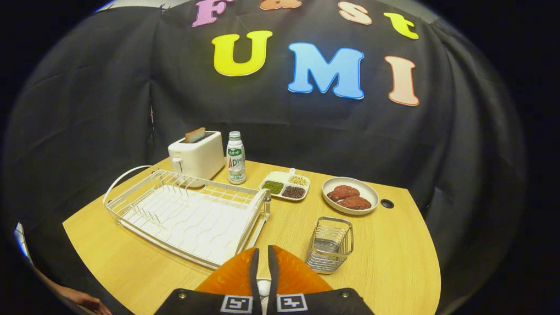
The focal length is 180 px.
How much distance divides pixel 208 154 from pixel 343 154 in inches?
23.80

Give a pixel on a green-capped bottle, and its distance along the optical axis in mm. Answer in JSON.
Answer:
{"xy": [236, 158], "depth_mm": 573}

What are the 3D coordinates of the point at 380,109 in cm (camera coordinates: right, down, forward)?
(46.9, -26.8, 72.4)

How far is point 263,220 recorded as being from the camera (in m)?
0.436

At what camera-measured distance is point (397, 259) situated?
29.7cm

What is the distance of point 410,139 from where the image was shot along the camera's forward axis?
0.723m

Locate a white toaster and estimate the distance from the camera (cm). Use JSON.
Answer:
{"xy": [196, 155], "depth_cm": 51.8}

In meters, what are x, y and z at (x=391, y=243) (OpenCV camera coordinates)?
(0.304, 0.244, 0.355)

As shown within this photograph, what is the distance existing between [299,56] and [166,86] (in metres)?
0.768

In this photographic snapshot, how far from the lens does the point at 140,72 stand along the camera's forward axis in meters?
0.702

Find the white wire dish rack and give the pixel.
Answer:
(186, 218)

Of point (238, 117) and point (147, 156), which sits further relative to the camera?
point (147, 156)

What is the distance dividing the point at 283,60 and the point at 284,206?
0.725 m

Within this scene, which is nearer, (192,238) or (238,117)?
(192,238)

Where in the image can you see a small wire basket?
[330,244]

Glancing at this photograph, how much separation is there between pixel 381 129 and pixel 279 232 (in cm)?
70.1

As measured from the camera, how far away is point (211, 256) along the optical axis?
300mm

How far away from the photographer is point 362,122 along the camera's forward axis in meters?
0.765

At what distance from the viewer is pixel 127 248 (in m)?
0.262

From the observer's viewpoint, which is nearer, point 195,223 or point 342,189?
point 195,223

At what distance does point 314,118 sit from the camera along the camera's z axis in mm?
804

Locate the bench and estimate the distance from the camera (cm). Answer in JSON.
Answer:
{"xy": [393, 258], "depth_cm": 30.2}
